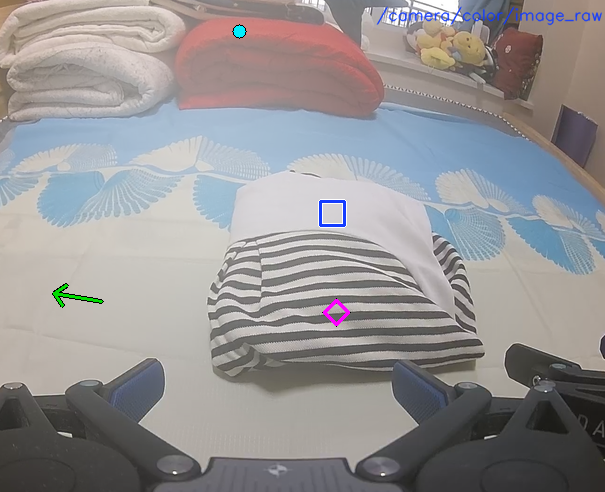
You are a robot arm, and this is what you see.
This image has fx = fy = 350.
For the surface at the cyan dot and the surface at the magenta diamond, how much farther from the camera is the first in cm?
approx. 46.3 centimeters

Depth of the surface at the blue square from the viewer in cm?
approx. 39.4 centimeters

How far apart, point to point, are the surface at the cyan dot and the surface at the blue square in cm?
approx. 66.0 centimeters

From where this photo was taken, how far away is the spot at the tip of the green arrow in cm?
approx. 34.2 centimeters

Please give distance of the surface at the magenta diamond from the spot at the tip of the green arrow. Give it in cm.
approx. 32.9 centimeters

